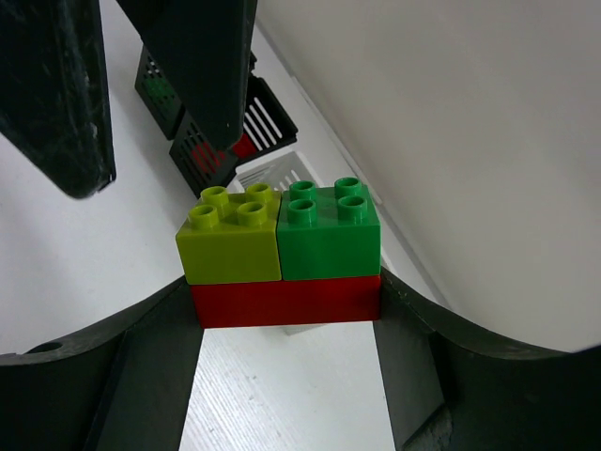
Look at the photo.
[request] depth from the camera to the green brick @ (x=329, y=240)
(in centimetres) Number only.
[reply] 11.5
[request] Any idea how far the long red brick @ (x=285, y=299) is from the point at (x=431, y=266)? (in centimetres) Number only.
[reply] 48.7
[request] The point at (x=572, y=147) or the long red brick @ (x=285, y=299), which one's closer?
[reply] long red brick @ (x=285, y=299)
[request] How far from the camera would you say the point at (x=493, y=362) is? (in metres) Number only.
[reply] 0.055
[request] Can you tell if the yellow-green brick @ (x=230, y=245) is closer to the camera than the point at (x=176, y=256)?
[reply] yes
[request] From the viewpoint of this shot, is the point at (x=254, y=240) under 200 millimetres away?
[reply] yes
